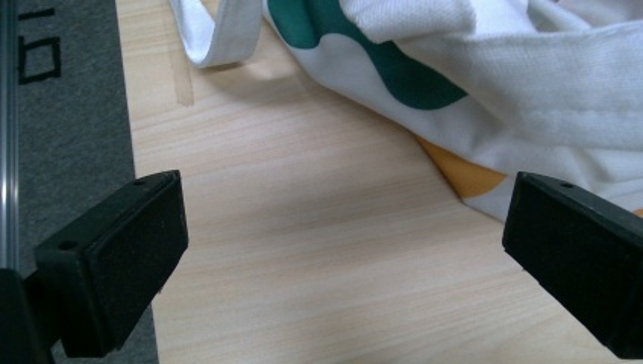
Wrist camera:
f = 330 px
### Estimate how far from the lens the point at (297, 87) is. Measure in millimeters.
182 millimeters.

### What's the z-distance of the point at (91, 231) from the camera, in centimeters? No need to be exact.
6 centimeters.

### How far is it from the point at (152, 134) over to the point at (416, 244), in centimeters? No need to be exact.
15 centimeters.

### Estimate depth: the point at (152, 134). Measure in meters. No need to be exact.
0.18 meters.

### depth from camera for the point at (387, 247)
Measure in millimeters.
166 millimeters.

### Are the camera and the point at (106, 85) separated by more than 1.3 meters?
Nope.

